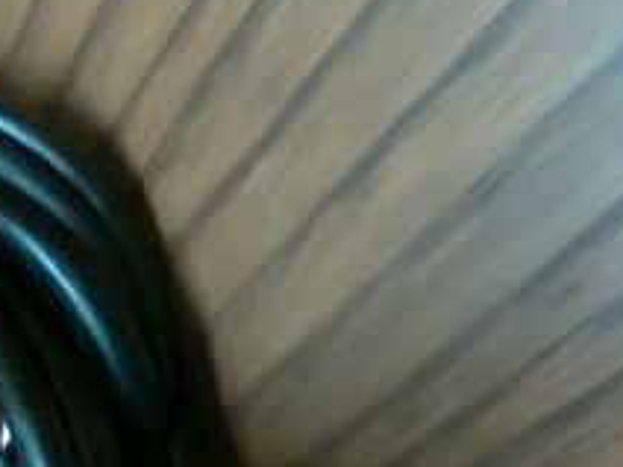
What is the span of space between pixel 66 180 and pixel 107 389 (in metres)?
0.023

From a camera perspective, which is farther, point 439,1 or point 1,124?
point 1,124

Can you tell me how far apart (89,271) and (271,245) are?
0.063 ft

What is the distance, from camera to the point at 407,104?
8.4 cm

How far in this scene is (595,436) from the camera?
0.264 ft

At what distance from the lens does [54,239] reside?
9.8 cm

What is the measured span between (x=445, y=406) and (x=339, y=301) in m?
0.013

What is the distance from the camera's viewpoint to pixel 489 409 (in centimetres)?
8.5

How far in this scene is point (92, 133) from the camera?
108mm

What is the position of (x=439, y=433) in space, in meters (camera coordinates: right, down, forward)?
(0.011, 0.017, 0.088)

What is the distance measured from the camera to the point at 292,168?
92 mm

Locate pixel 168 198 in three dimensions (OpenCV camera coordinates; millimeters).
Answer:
(-16, -4, 102)

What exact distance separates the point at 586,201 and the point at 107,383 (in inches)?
1.90

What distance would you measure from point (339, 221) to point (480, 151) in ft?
0.051

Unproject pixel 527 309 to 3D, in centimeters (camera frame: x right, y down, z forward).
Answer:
(1.7, 0.6, 8.1)

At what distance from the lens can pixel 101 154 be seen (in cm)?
10.8

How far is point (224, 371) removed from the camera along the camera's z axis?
10.2cm

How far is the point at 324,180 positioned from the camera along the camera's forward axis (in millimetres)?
90

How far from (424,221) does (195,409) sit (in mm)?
36
